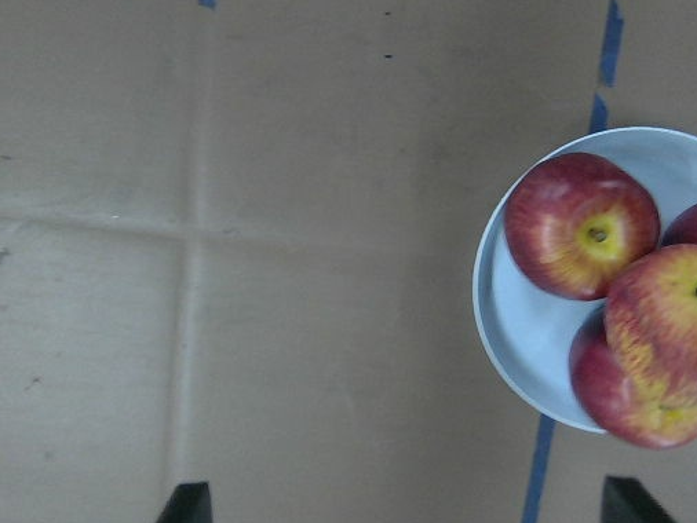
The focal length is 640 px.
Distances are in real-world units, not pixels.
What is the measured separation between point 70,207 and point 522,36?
11.43 inches

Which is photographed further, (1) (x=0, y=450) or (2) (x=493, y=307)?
(1) (x=0, y=450)

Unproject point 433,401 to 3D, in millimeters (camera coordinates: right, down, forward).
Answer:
(54, 90, 407)

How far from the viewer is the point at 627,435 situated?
1.111 feet

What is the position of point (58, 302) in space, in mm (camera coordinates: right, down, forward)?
(-183, 26, 405)

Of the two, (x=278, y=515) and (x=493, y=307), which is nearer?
(x=493, y=307)

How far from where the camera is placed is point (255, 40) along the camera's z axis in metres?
0.37

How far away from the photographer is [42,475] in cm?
42.5

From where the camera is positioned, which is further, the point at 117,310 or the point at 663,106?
the point at 117,310

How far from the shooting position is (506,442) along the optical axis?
16.11 inches

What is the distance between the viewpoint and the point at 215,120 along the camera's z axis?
0.38 meters

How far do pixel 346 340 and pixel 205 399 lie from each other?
0.10 metres

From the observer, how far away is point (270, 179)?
1.271ft

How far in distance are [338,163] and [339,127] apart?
21 millimetres

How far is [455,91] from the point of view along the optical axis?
375 mm

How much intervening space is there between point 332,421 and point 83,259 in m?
0.19

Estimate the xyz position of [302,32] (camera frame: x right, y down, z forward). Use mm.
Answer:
(-27, -134, 372)

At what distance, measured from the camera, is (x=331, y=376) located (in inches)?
16.00

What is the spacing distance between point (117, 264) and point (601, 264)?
0.28m

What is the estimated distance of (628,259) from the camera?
1.039 ft

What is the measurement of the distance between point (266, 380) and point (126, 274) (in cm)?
11.0
